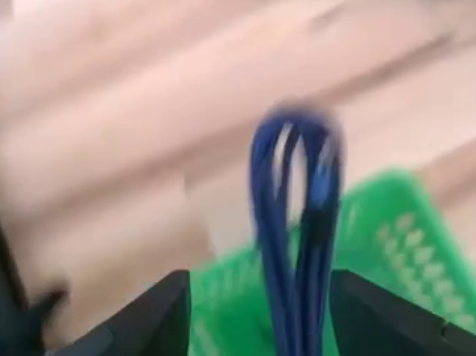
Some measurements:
Q1. How far laterally do the gripper fingers have to travel to be aligned with the green basket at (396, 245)?
A1. Seen from the wrist camera, the green basket is offset from the fingertips by 65 mm right.

